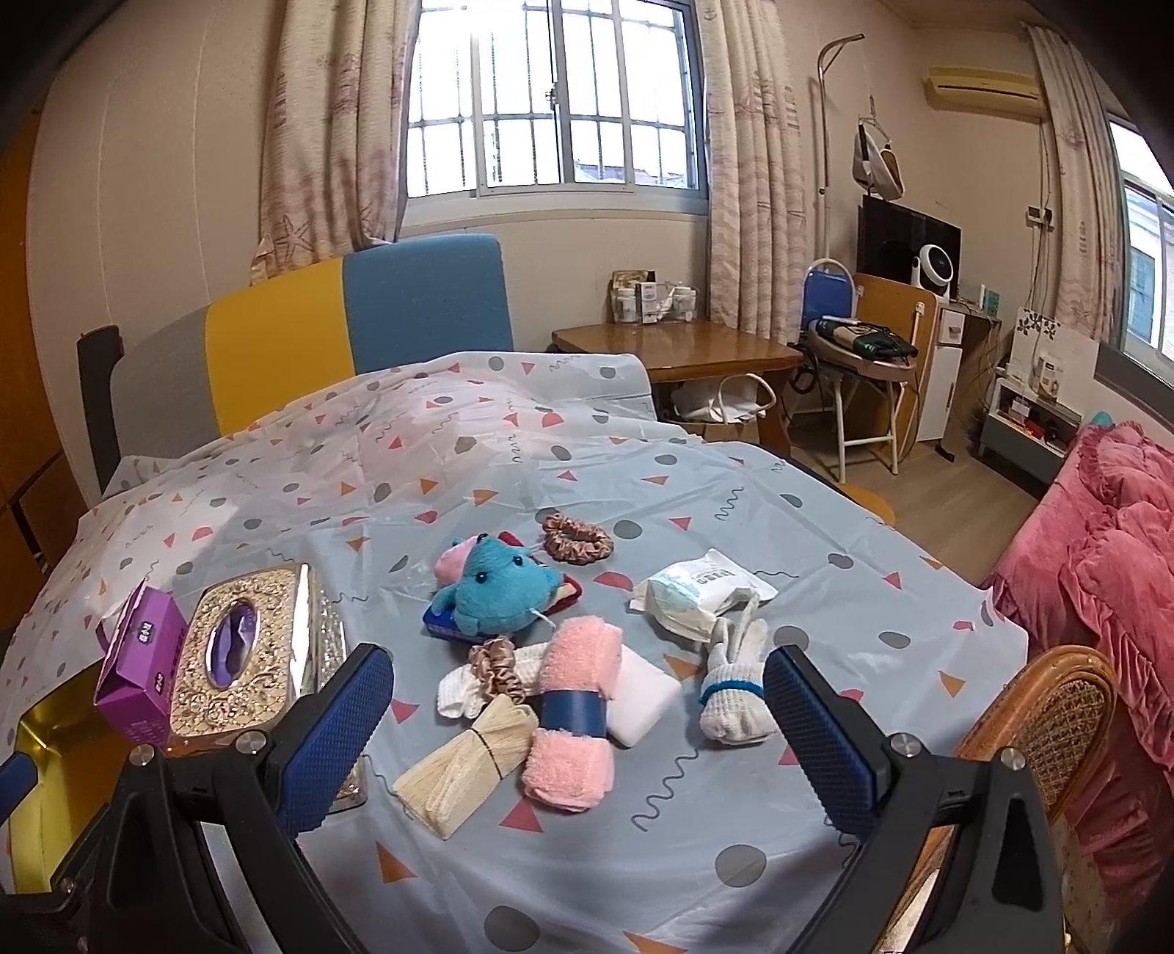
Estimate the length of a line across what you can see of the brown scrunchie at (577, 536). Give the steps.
Physical size ≈ 7.4 cm
Edge pixels: (543, 532), (611, 554)
Size in the image = √((611 − 543)² + (554 − 532)²) = 71 px
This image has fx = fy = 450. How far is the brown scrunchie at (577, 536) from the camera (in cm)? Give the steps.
Distance = focal length × physical size ÷ size in the image = 450 × 7.4 ÷ 71 = 46.9 cm
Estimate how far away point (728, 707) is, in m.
0.264
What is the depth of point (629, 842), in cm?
22.2
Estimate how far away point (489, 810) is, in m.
0.245
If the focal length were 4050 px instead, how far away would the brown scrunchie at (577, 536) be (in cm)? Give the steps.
Distance = focal length × physical size ÷ size in the image = 4050 × 7.4 ÷ 71 = 422.1 cm
